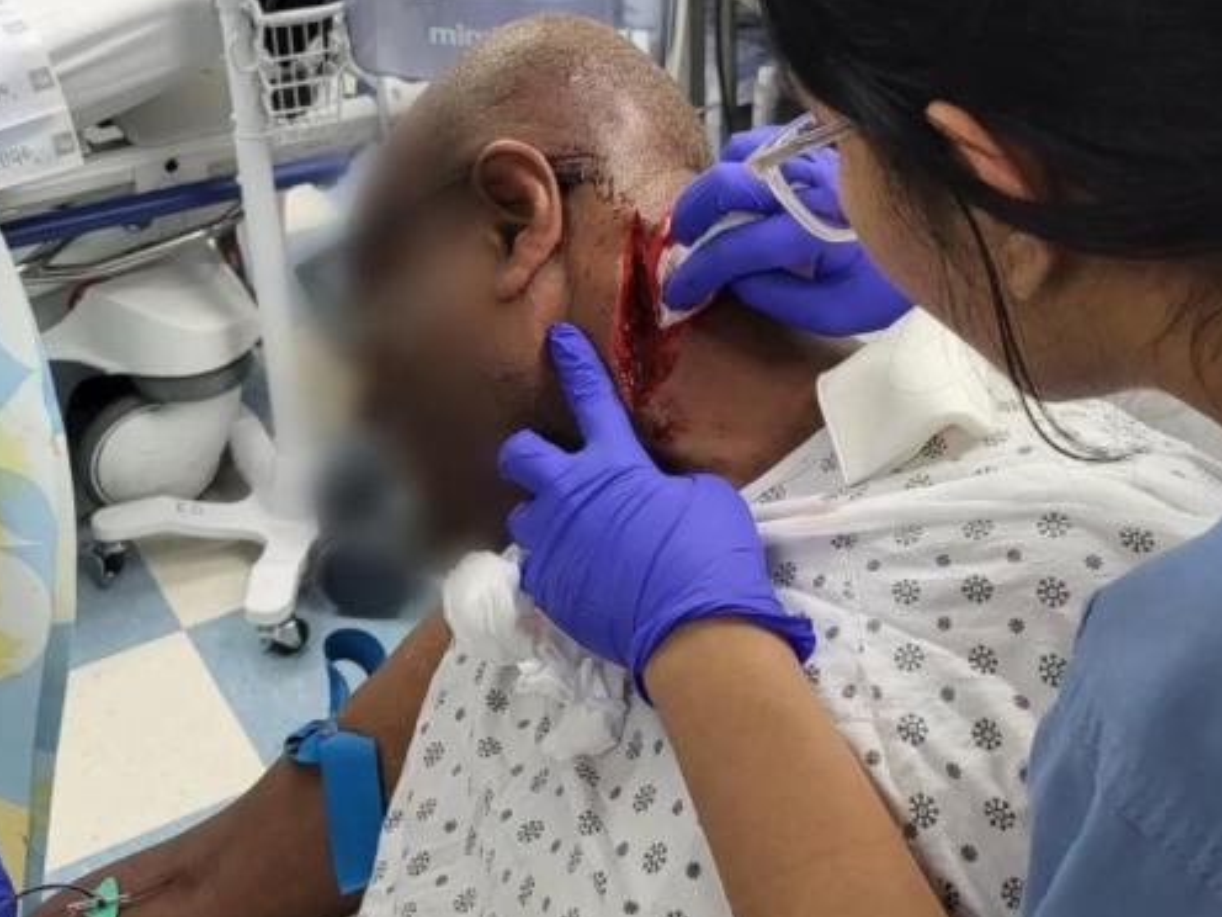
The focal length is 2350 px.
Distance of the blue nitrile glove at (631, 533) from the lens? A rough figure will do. approx. 1.2 meters
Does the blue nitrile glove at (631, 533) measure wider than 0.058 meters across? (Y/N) Y
